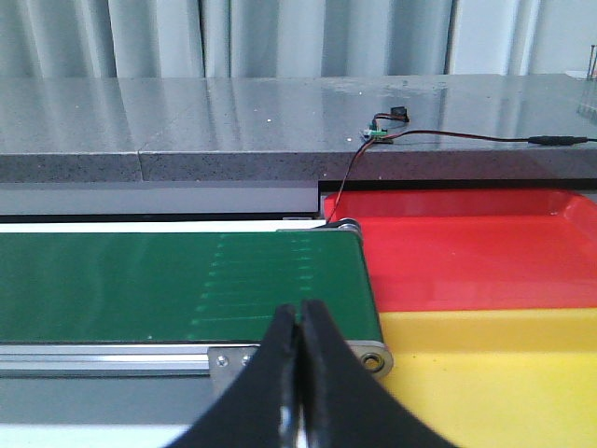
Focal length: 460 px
Operator: Figure out whether the spot at pixel (x=56, y=210) or the spot at pixel (x=128, y=295) is nearer the camera.
Robot: the spot at pixel (x=128, y=295)
Operator: Looking at this photo, what's the depth of the spot at pixel (x=46, y=332)?
Robot: 29.8 centimeters
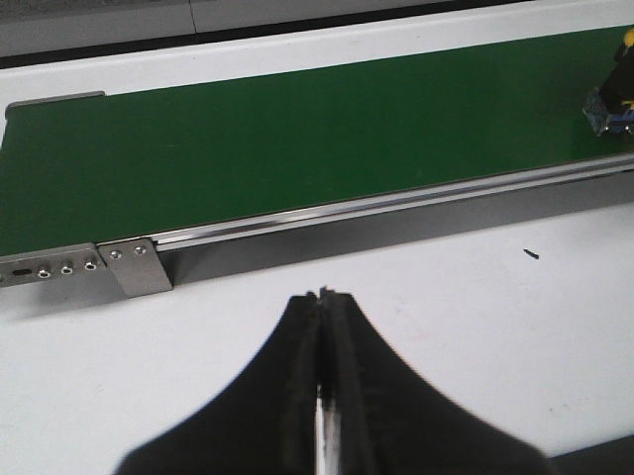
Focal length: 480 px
Operator: Figure out whether the spot at pixel (x=605, y=196) or the spot at pixel (x=1, y=187) is nearer the camera.
Robot: the spot at pixel (x=1, y=187)
Operator: Looking at this photo, what's the depth of the spot at pixel (x=26, y=369)?
Robot: 33.6 centimeters
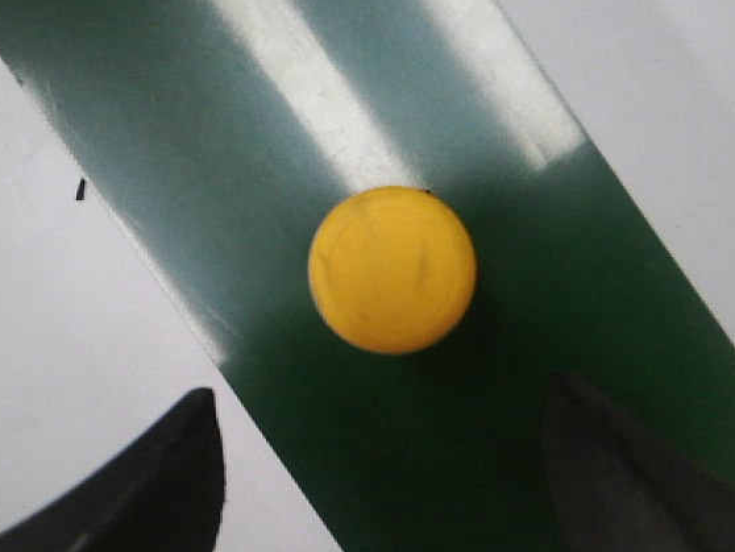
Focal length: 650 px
Operator: Figure out whether the spot at pixel (x=308, y=233) or the spot at pixel (x=225, y=519) is nearer the camera.
Robot: the spot at pixel (x=308, y=233)
Operator: Looking at this photo, what's the depth of the spot at pixel (x=660, y=270)?
Robot: 21.3 centimeters
